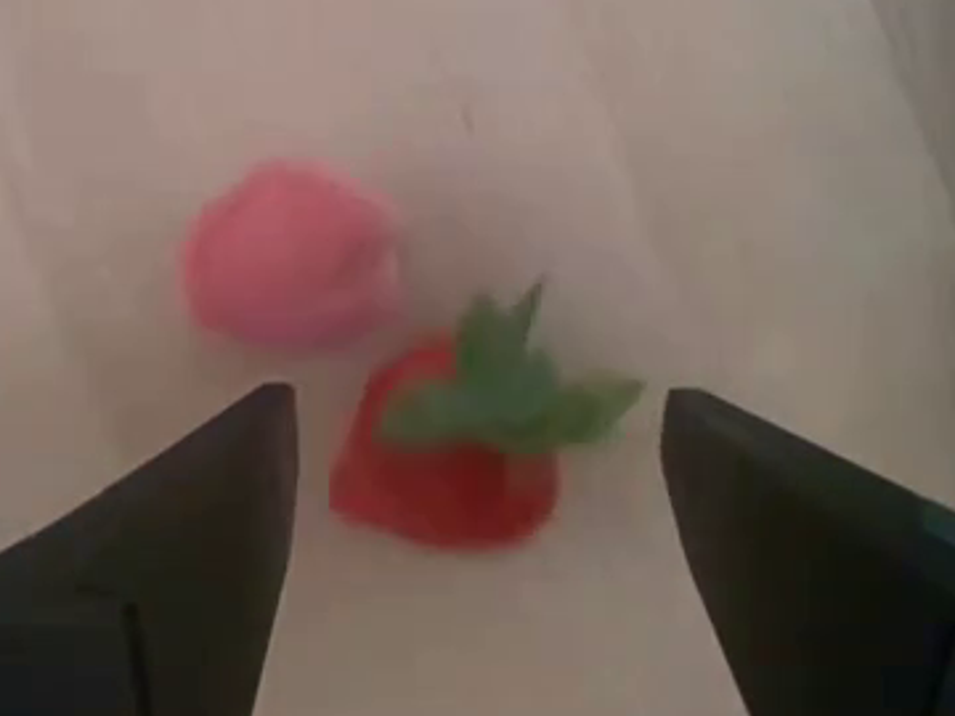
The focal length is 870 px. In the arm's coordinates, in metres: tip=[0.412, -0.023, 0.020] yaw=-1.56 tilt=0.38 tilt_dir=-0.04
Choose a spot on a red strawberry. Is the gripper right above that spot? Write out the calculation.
Red strawberry: pixel (454, 441)
Spot straight below the gripper: (482, 419)
Offset right in the image ≈ -0.004 m
Offset up in the image ≈ -0.004 m
Image right, in the arm's axes = (cos(yaw), sin(yaw)) = (cos(-1.56), sin(-1.56)) = (0.011, -1.000)
Image up, in the arm's axes = (-sin(yaw), cos(yaw)) = (1.000, 0.011)
Move = offset right × image right + offset up × image up = -0.004 × (0.011, -1.000) + (-0.004) × (1.000, 0.011) = (-0.004, 0.004) m
Target = tip + move = (0.412, -0.023) + (-0.004, 0.004) = (0.408, -0.019) m
Length of the move = √((-0.004)² + 0.004²) = 0.006 m
Lined up (within 0.02 m)? 0.006 < 0.02, so yes
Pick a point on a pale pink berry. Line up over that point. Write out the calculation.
Pale pink berry: pixel (287, 255)
Spot straight below the gripper: (482, 419)
Offset right in the image ≈ -0.028 m
Offset up in the image ≈ 0.022 m
Image right, in the arm's axes = (cos(yaw), sin(yaw)) = (cos(-1.56), sin(-1.56)) = (0.011, -1.000)
Image up, in the arm's axes = (-sin(yaw), cos(yaw)) = (1.000, 0.011)
Move = offset right × image right + offset up × image up = -0.028 × (0.011, -1.000) + 0.022 × (1.000, 0.011) = (0.022, 0.028) m
Target = tip + move = (0.412, -0.023) + (0.022, 0.028) = (0.434, 0.005) m
Length of the move = √(0.022² + 0.028²) = 0.036 m
Lined up to begin with (within 0.02 m)? 0.036 ≥ 0.02, so no
